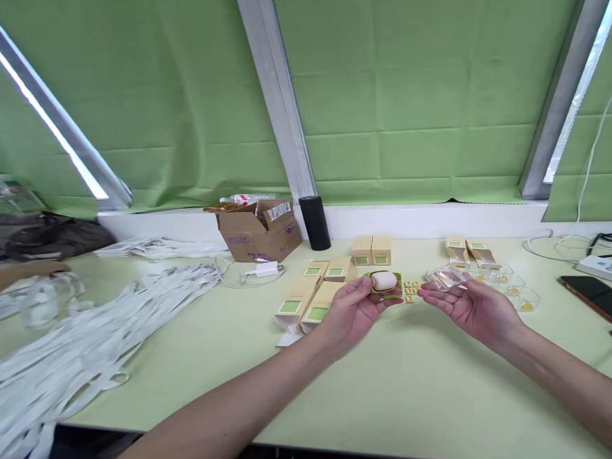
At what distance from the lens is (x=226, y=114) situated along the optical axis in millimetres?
742

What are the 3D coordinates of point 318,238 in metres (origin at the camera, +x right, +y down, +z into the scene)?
(0.041, 0.037, 0.715)

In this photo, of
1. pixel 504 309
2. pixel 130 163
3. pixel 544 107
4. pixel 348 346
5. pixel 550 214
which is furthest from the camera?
pixel 130 163

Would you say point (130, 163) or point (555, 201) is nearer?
point (555, 201)

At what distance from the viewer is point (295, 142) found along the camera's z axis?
72.0cm

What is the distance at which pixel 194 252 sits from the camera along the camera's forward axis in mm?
866

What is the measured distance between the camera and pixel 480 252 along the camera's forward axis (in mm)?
491

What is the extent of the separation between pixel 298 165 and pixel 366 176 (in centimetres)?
22.7

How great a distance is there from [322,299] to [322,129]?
0.636 metres

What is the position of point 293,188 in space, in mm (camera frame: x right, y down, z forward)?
(-36, -189, 804)

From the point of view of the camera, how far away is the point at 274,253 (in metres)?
0.692

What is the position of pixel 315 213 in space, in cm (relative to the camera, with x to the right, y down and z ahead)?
(3.2, -6.3, 68.0)

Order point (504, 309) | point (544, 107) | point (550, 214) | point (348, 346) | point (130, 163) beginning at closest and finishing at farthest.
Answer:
point (504, 309) → point (348, 346) → point (544, 107) → point (550, 214) → point (130, 163)

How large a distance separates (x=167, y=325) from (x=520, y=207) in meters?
0.981

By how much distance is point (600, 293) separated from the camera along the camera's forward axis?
0.577m

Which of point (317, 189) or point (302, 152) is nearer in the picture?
point (302, 152)

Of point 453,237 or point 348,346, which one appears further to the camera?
point 453,237

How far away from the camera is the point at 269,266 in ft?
2.093

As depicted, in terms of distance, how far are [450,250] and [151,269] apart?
2.878ft

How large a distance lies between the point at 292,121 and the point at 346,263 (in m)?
0.567

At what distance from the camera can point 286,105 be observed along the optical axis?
0.661m

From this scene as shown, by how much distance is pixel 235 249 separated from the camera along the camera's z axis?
730 millimetres

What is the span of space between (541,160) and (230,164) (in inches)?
39.23
